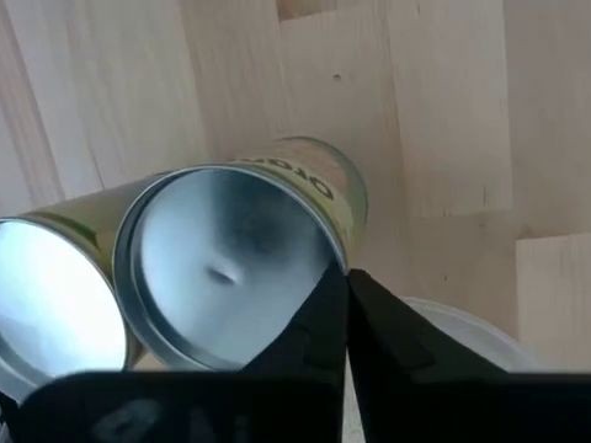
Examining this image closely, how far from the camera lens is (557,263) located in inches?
6.94

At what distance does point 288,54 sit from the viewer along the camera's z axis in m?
0.178

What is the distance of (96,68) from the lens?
0.200 metres

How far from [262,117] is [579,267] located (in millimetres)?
161

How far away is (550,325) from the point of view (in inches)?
7.25

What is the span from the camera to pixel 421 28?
16.4 cm

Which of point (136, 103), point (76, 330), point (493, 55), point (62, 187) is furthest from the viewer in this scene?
point (62, 187)

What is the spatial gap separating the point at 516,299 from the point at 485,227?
0.039 meters

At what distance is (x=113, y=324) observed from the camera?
0.119 metres

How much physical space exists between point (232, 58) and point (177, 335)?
12.8cm

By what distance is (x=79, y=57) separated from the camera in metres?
0.201

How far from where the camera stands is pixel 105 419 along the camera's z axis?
1.36 inches

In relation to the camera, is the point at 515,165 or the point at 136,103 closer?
the point at 515,165

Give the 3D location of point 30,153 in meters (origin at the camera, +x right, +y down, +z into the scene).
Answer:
(-0.145, -0.037, 0.222)

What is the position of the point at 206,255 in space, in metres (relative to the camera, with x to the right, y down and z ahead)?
(-0.025, 0.009, 0.111)

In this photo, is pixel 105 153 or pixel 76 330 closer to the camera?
pixel 76 330

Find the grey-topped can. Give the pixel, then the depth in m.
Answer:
[225,265], 0.111 m

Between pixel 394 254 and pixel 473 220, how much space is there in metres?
0.039
